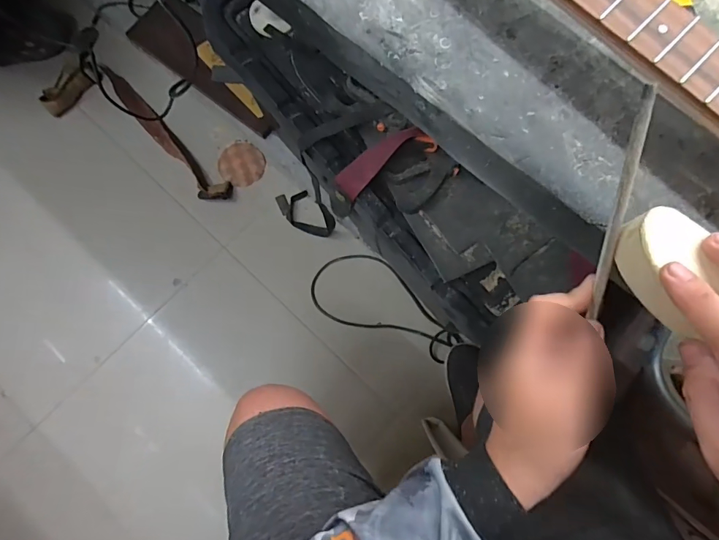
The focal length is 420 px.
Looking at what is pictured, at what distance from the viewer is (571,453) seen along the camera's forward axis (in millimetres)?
297

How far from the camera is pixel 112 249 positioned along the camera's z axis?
1362 millimetres

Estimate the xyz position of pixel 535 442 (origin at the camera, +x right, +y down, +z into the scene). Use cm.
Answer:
(12.7, 12.4, 30.1)

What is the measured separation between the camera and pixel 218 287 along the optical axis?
3.685ft

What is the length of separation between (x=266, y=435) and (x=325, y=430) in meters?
0.073

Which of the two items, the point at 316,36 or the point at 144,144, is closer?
the point at 316,36

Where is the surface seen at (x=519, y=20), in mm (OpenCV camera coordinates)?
(132, -206, 345)

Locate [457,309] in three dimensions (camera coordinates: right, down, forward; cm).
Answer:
(15.3, 6.3, 65.9)

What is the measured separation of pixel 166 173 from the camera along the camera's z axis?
3.785 feet

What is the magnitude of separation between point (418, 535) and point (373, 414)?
0.723 m

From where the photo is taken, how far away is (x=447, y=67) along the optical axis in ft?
1.098

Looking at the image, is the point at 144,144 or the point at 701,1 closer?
the point at 701,1

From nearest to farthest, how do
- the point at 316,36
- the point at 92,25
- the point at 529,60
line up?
the point at 529,60
the point at 316,36
the point at 92,25

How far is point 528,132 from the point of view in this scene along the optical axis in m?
0.322

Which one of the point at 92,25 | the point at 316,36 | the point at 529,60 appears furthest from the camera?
the point at 92,25

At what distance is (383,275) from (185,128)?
684 millimetres

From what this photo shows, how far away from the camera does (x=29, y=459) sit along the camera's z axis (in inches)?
39.29

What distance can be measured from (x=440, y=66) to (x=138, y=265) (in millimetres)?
1318

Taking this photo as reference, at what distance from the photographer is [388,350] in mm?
1037

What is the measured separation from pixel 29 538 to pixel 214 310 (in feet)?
2.306

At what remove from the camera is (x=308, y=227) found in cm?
111.0

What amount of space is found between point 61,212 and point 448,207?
1136mm

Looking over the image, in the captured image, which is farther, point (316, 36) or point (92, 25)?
point (92, 25)
